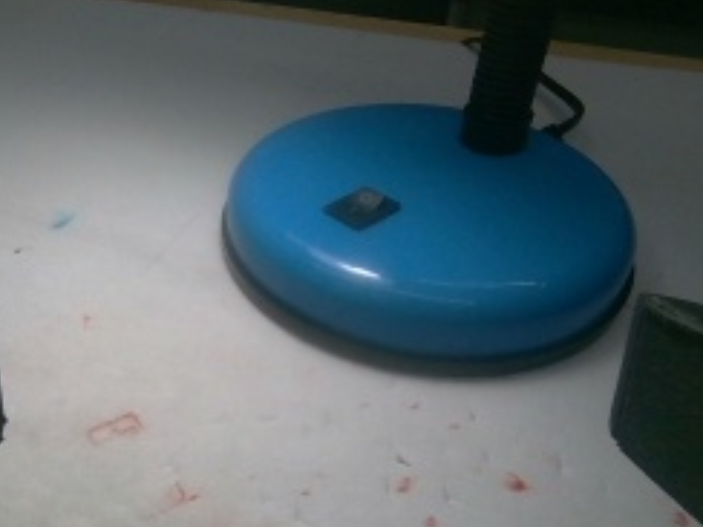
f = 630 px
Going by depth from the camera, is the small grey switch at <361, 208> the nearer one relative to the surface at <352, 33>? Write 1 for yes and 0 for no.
1

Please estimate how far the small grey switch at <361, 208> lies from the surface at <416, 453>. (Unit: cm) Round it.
8cm

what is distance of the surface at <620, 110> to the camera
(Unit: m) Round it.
0.36m

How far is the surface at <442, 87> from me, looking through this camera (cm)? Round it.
37cm

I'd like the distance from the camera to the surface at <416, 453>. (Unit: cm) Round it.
16cm

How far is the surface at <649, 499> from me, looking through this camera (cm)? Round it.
16cm

